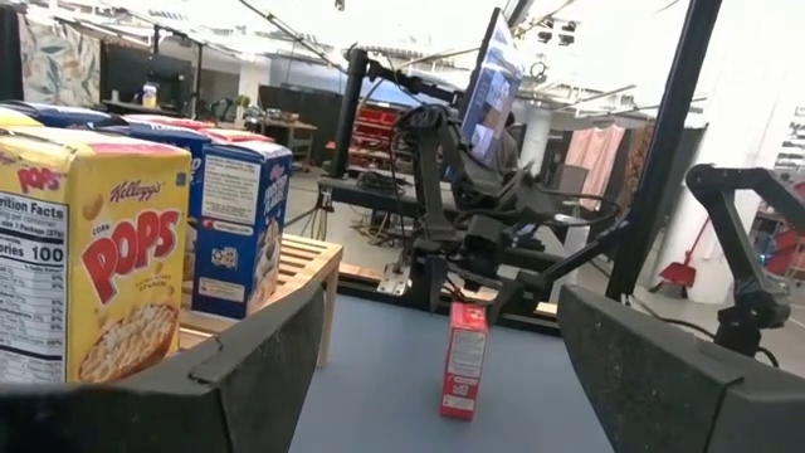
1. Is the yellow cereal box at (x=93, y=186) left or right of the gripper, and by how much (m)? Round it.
left 0.14
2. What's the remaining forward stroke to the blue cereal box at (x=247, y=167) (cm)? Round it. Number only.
17
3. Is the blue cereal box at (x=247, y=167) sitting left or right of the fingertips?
left
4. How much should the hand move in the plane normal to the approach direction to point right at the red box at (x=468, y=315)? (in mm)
right 63; down 205
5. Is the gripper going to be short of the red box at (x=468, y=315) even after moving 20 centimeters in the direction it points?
Yes
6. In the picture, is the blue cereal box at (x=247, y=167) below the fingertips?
No
